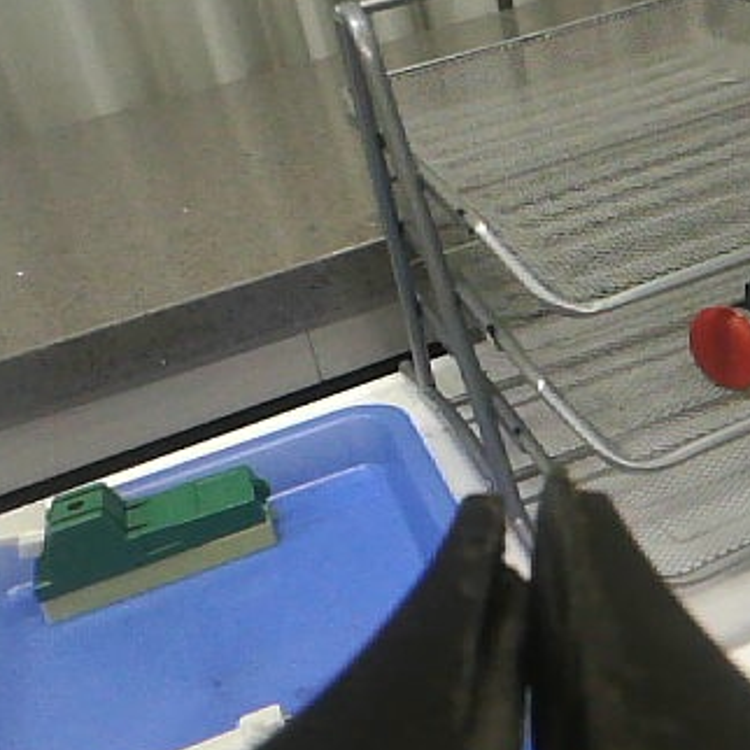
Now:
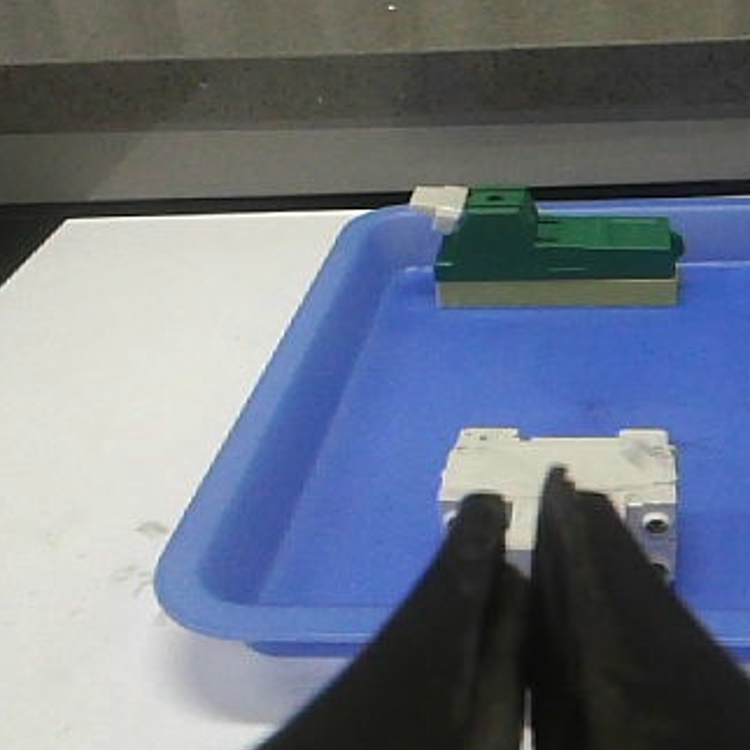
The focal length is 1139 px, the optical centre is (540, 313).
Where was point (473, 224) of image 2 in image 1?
[60, 540]
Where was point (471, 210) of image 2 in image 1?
[54, 528]
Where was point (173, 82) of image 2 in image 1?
out of view
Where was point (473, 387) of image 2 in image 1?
[103, 702]
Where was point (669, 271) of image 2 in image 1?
[261, 516]
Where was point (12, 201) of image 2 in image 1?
out of view
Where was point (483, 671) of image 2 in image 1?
on the gripper
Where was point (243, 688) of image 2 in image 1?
out of view
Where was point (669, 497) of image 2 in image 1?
out of view
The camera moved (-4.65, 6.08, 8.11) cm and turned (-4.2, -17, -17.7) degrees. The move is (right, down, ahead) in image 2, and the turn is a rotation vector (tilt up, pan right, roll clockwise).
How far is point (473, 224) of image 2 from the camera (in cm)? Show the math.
Match in image 1: (60, 540)
Lens distortion: small
Corrected for the turn = (60, 540) rotated by (4.2, 17, 17.7) degrees = (392, 347)
Parallax in y = 347 - 224 = 123 px
Pixels from centre = 347 - 313 = 34 px
Depth = (focal length · move down - pixels from centre · move ahead) / parallax = (1139 · 6.08 - 34 · 8.11) / 123 = (6925.12 - 275.74) / 123 = 6649.38 / 123 = 54.1 cm
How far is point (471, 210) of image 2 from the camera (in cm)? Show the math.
Match in image 1: (54, 528)
Lens distortion: small
Corrected for the turn = (54, 528) rotated by (4.2, 17, 17.7) degrees = (390, 335)
Parallax in y = 335 - 210 = 125 px
Pixels from centre = 335 - 313 = 22 px
Depth = (focal length · move down - pixels from centre · move ahead) / parallax = (1139 · 6.08 - 22 · 8.11) / 125 = (6925.12 - 178.42) / 125 = 6746.7 / 125 = 54.0 cm
